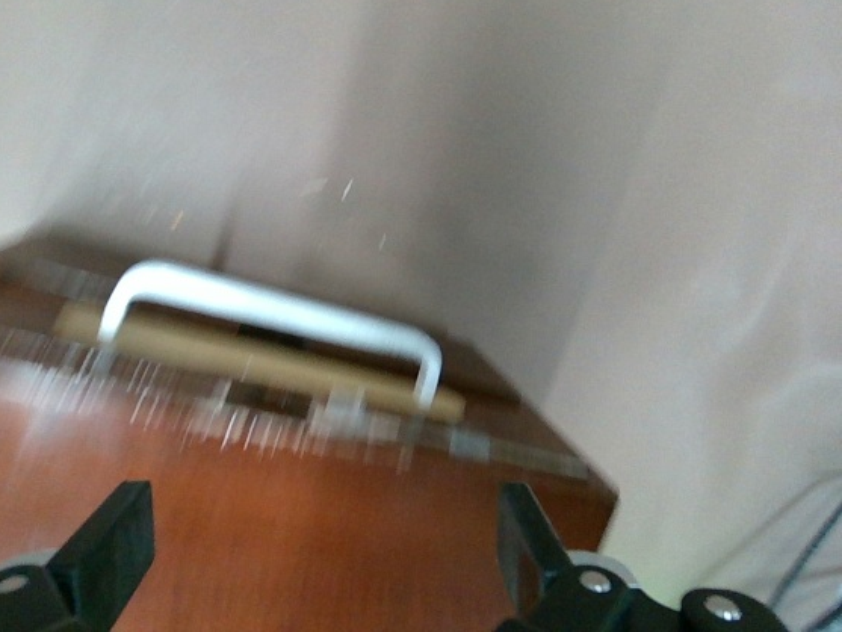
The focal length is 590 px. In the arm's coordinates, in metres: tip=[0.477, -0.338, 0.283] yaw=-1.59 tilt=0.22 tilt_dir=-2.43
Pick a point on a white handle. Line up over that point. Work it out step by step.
White handle: pixel (162, 283)
Going straight down, the gripper lands at: (290, 264)
Gap right in the image ≈ -0.063 m
Gap up in the image ≈ 0.032 m, ignoring height (the point only appears below the landing spot because of the viewpoint)
Image right, in the arm's axes = (cos(yaw), sin(yaw)) = (cos(-1.59), sin(-1.59)) = (-0.019, -1.000)
Image up, in the arm's axes = (-sin(yaw), cos(yaw)) = (1.000, -0.019)
Move = gap right × image right + gap up × image up = -0.063 × (-0.019, -1.000) + 0.032 × (1.000, -0.019) = (0.033, 0.062) m
Target = tip + move = (0.477, -0.338) + (0.033, 0.062) = (0.510, -0.276) m
Length of the move = √(0.033² + 0.062²) = 0.070 m
Lined up already (within 0.02 m)? 0.070 ≥ 0.02, so no
